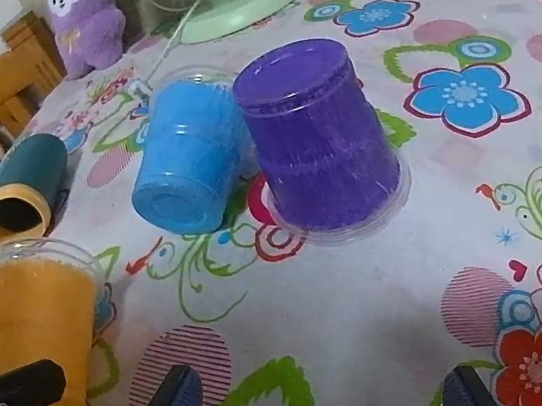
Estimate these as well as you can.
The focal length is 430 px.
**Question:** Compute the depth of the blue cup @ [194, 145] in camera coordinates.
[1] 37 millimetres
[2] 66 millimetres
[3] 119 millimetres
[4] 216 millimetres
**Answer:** 4

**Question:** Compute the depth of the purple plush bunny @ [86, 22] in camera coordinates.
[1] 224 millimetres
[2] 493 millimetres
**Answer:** 2

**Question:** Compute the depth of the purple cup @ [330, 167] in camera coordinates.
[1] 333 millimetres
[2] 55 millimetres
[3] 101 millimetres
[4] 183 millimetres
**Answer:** 4

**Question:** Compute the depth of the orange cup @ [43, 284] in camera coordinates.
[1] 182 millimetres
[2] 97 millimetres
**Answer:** 1

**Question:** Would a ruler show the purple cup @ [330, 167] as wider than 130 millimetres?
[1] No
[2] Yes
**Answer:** 1

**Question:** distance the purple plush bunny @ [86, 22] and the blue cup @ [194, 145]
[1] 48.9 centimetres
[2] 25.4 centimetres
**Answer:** 1

